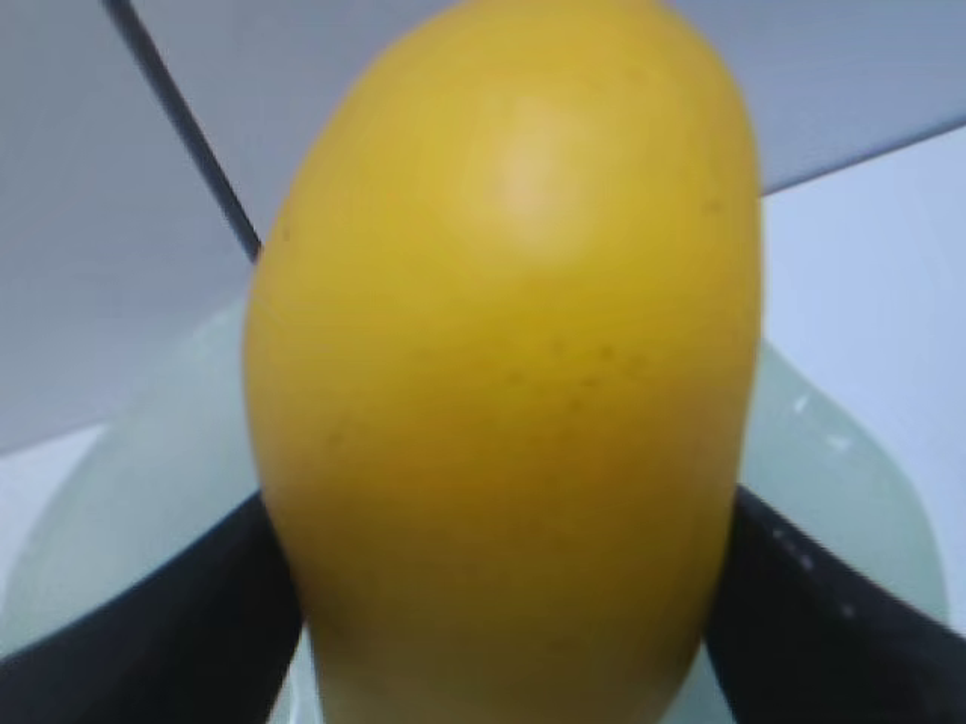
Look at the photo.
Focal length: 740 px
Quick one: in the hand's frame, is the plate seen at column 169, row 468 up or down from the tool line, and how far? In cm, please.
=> 2.4 centimetres down
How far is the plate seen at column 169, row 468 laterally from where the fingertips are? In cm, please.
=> 8.3 centimetres to the left
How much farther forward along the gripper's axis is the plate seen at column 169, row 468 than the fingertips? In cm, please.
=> 6.6 centimetres
